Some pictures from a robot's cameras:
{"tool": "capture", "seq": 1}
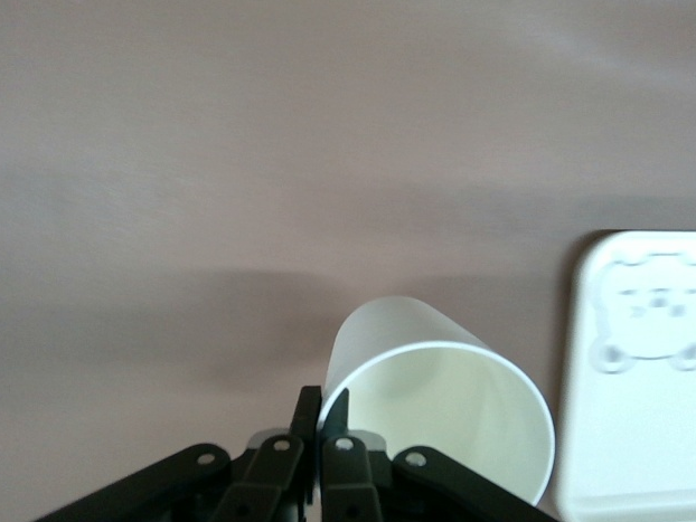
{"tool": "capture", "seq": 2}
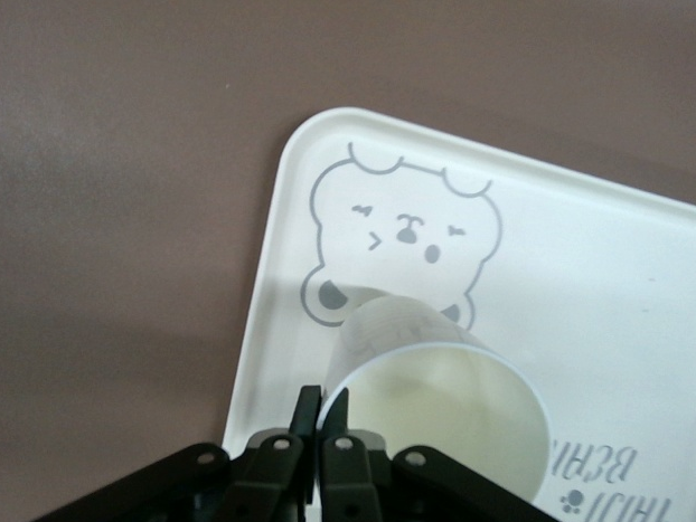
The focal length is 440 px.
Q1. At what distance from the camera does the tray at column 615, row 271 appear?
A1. 24.5 centimetres

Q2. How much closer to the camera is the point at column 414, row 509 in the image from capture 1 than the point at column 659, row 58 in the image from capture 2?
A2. 13.6 centimetres

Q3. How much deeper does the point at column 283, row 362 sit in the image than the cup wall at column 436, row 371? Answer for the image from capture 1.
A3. 7.1 centimetres

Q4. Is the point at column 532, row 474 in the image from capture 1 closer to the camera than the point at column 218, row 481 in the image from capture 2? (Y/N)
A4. N

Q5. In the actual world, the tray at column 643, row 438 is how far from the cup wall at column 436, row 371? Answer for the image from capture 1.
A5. 22.0 centimetres

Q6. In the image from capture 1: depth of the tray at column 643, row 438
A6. 31.6 centimetres

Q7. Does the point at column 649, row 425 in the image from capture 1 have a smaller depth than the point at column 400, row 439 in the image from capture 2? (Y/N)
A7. N

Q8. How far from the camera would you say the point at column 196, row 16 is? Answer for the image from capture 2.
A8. 19.5 centimetres

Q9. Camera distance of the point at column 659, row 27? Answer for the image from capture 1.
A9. 28.0 centimetres

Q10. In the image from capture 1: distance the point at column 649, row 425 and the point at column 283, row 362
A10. 27.2 centimetres

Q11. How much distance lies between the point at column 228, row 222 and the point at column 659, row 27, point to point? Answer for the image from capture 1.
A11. 30.4 centimetres

